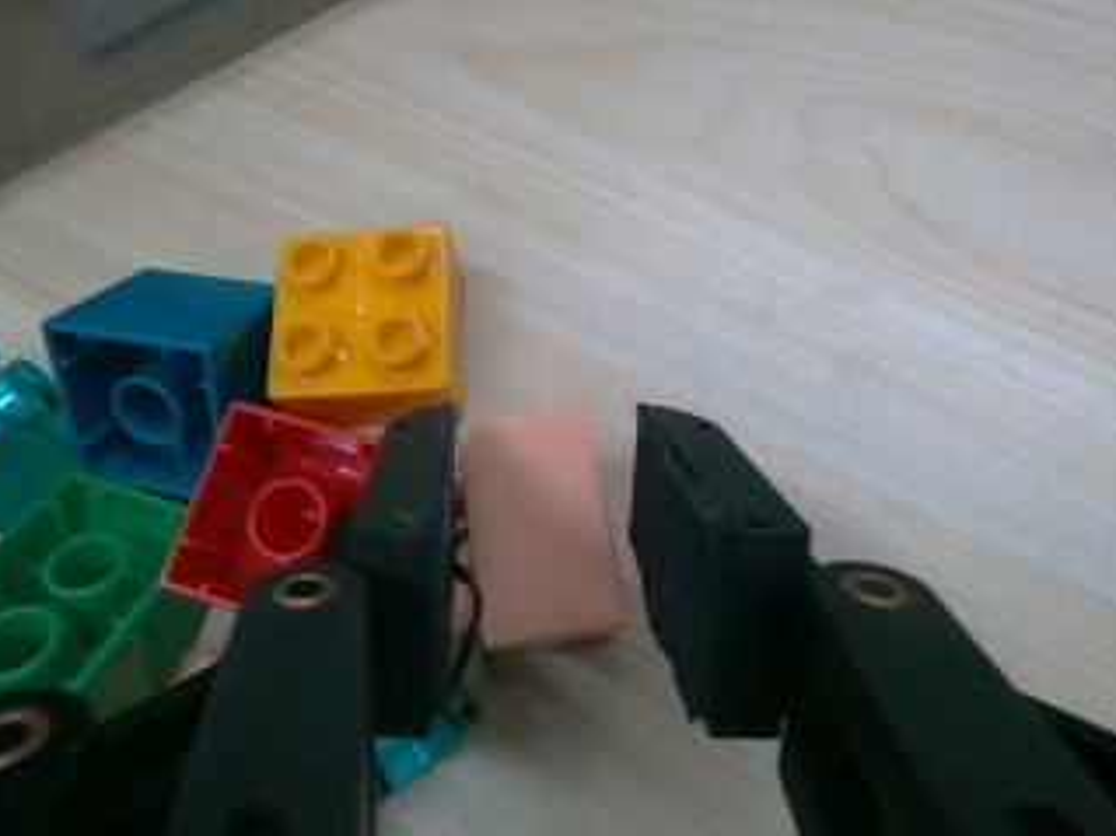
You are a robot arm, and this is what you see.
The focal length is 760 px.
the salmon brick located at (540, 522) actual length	1.1 in.
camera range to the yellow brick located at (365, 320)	5.2 in.
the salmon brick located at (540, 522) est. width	0.6 in.
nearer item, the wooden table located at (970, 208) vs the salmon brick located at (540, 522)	The salmon brick.
